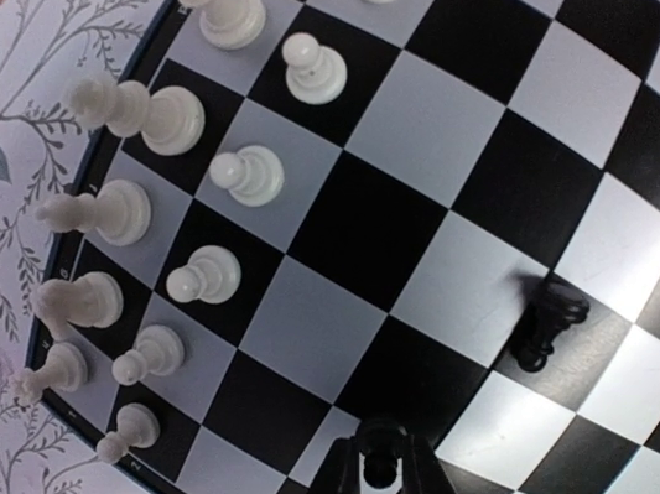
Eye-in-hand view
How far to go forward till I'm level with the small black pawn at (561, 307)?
0.7 in

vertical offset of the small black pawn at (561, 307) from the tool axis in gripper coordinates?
up: 1.2 in

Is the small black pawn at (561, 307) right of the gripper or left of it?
right

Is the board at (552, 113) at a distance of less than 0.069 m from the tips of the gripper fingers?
no

